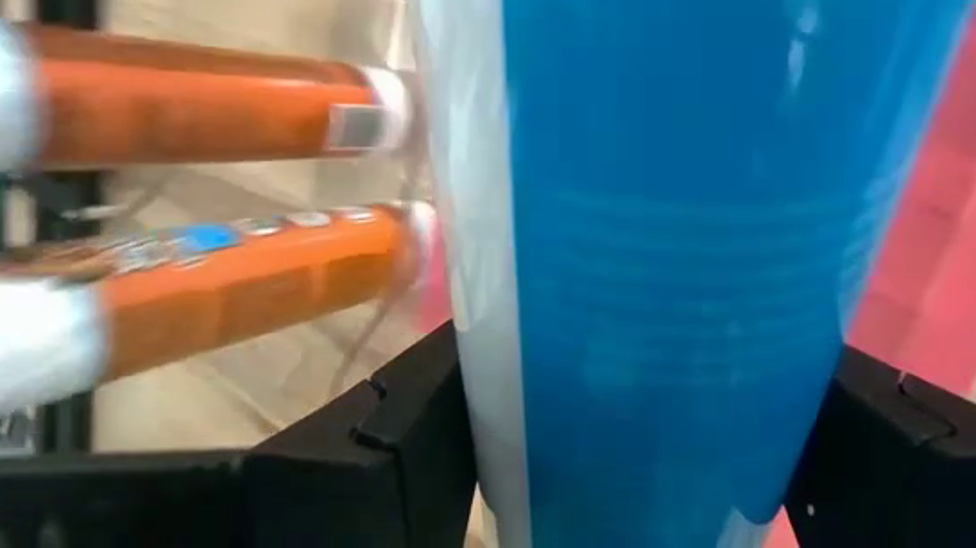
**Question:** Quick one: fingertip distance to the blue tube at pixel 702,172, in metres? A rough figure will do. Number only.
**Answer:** 0.06

